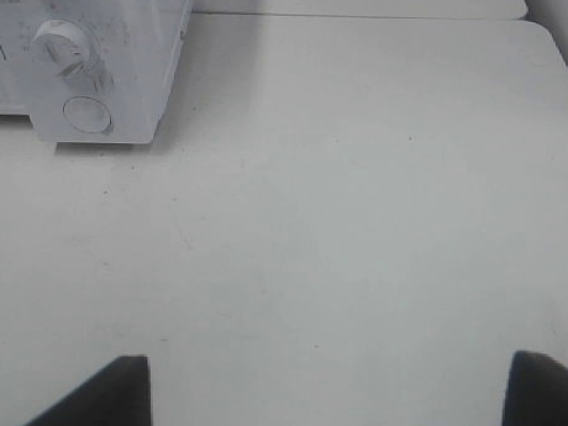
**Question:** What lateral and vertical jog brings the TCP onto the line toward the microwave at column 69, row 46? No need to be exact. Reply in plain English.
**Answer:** The move is 0.17 m to the left and 0.04 m up.

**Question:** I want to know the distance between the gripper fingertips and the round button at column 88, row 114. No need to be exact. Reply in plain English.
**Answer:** Looks like 0.43 m.

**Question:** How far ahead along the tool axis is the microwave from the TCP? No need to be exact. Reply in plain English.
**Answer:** I'd say 0.35 m.

